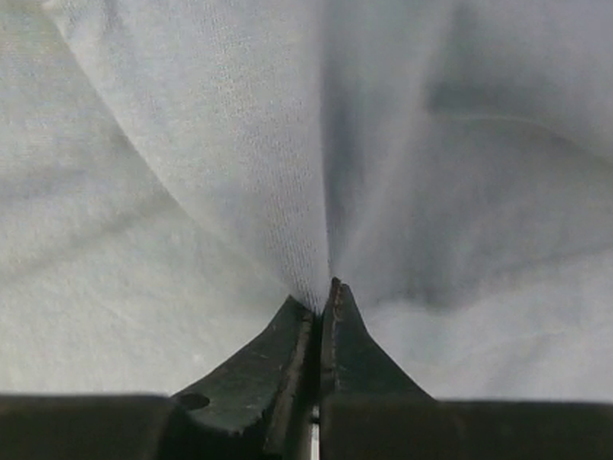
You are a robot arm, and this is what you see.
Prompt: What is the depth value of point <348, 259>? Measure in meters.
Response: 0.160

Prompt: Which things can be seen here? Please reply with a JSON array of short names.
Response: ["pale grey fabric", "dark gripper fingers"]

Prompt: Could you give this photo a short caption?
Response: Gripper pinching pale grey fabric

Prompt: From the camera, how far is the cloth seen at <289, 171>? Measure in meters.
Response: 0.145

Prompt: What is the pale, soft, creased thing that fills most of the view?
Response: A piece of fabric

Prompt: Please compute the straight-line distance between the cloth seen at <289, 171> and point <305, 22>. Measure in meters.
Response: 0.036

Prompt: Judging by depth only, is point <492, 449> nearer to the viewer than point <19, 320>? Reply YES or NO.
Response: YES

